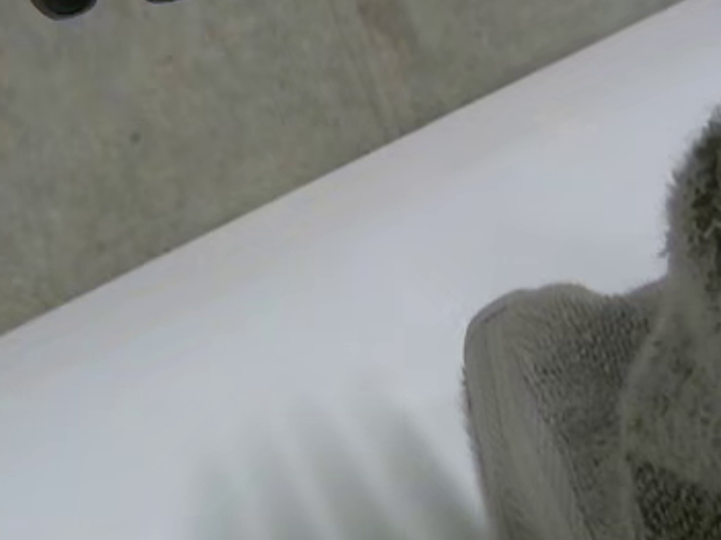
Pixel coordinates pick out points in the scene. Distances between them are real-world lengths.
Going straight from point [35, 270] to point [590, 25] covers 0.555 m.
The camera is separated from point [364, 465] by 0.341 m.
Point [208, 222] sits 0.710 m from the camera.
